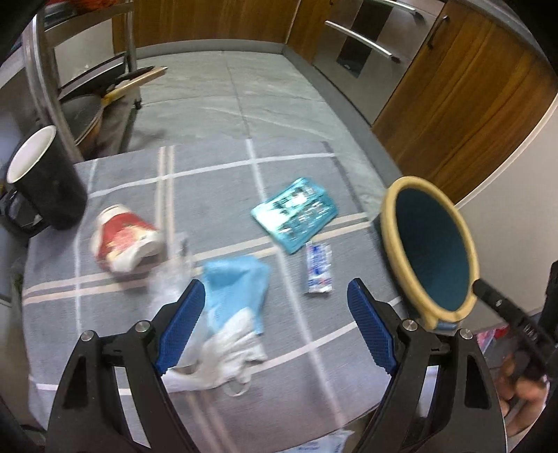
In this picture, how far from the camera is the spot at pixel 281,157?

31 centimeters

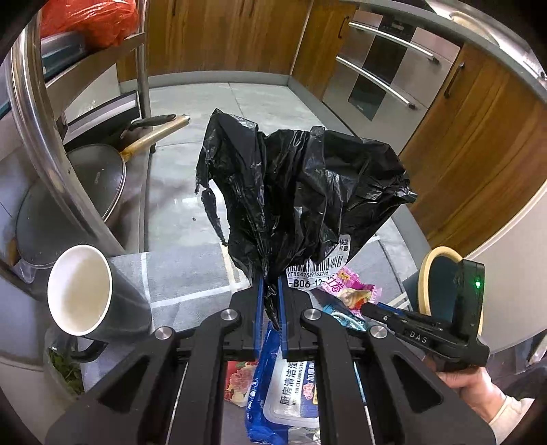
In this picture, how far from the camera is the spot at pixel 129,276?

23 centimeters

